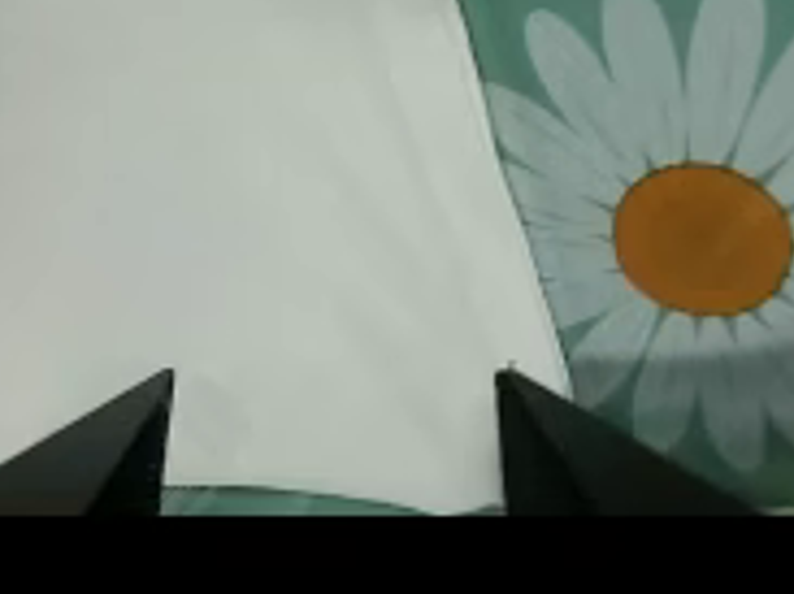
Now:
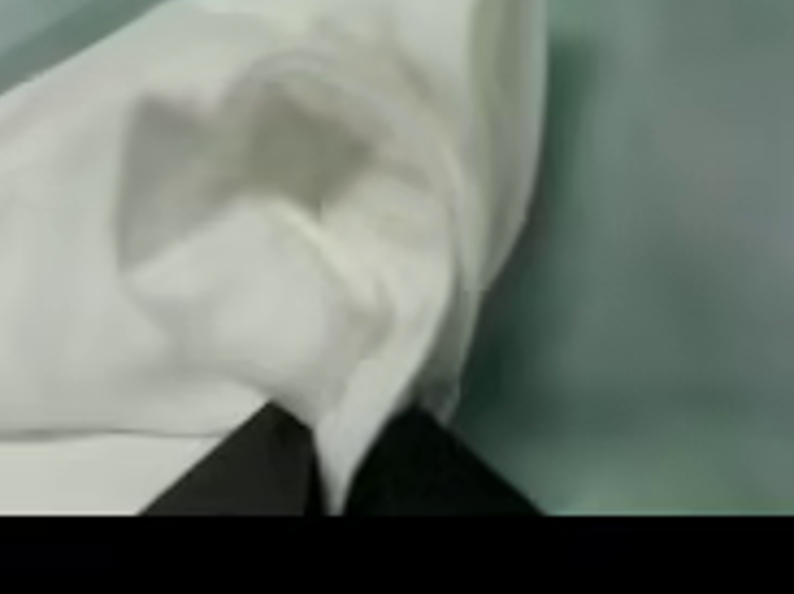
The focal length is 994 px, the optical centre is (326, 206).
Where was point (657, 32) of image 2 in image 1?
out of view
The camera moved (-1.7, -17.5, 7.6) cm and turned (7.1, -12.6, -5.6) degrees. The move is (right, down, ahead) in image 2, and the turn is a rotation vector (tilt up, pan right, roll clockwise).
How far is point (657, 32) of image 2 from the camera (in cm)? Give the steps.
In image 1: out of view, so can't triangulate
Depth by eye ≈ 11.4 cm
